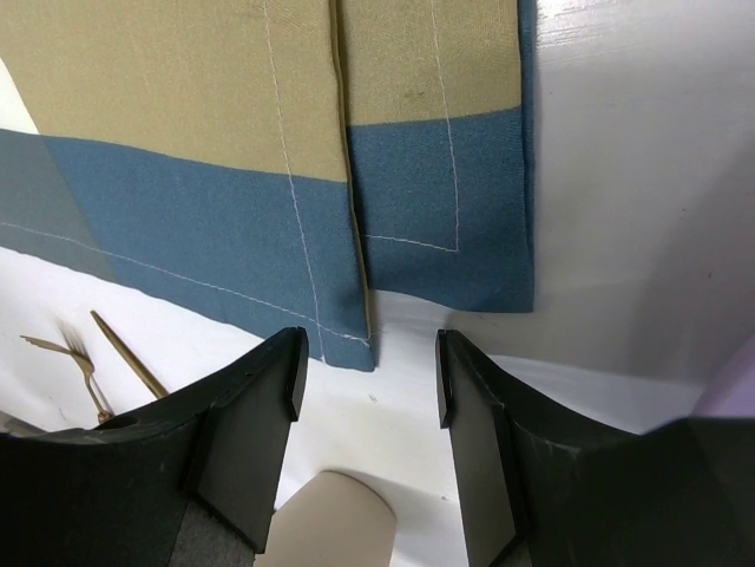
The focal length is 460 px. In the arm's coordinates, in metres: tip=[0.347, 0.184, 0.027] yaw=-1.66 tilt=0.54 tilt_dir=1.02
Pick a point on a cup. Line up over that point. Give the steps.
Cup: pixel (330, 520)
Where the gripper would land: (386, 319)
Offset right in the picture ≈ -0.018 m
Offset up in the picture ≈ -0.116 m
Picture right, in the arm's axes = (cos(yaw), sin(yaw)) = (cos(-1.66), sin(-1.66)) = (-0.089, -0.996)
Picture up, in the arm's axes = (-sin(yaw), cos(yaw)) = (0.996, -0.089)
Move = offset right × picture right + offset up × picture up = -0.018 × (-0.089, -0.996) + (-0.116) × (0.996, -0.089) = (-0.114, 0.028) m
Target = tip + move = (0.347, 0.184) + (-0.114, 0.028) = (0.233, 0.212) m
Length of the move = √((-0.114)² + 0.028²) = 0.117 m
Lined up to begin with (within 0.02 m)? 0.117 ≥ 0.02, so no
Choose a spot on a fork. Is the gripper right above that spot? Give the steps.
Fork: pixel (73, 351)
Where the gripper would land: (386, 319)
Offset right in the picture ≈ -0.256 m
Offset up in the picture ≈ -0.135 m
Picture right, in the arm's axes = (cos(yaw), sin(yaw)) = (cos(-1.66), sin(-1.66)) = (-0.089, -0.996)
Picture up, in the arm's axes = (-sin(yaw), cos(yaw)) = (0.996, -0.089)
Move = offset right × picture right + offset up × picture up = -0.256 × (-0.089, -0.996) + (-0.135) × (0.996, -0.089) = (-0.112, 0.267) m
Target = tip + move = (0.347, 0.184) + (-0.112, 0.267) = (0.235, 0.451) m
Length of the move = √((-0.112)² + 0.267²) = 0.290 m
Lined up (within 0.02 m)? 0.290 ≥ 0.02, so no
